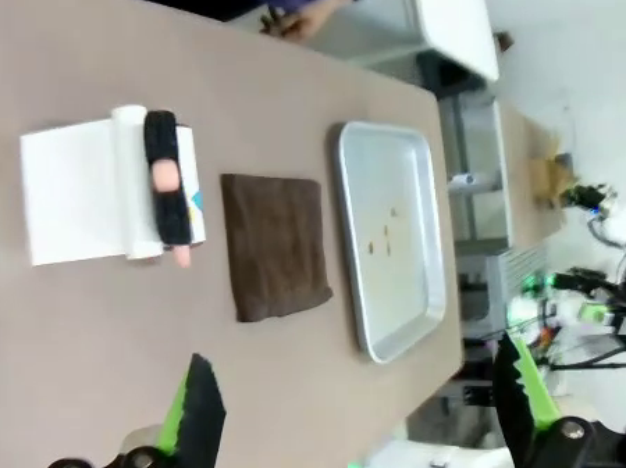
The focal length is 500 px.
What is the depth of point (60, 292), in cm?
36.3
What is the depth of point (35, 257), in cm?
34.4
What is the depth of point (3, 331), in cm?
31.8
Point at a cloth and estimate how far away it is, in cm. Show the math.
Location: (277, 246)
Edge pixels: (269, 177), (284, 315)
Size in pixels = sqrt((284 - 269)^2 + (315 - 177)^2) = 139 px
True size ≈ 16.2 cm
Depth = focal length * true size / size in pixels = 500 * 16.2 / 139 = 58.3 cm
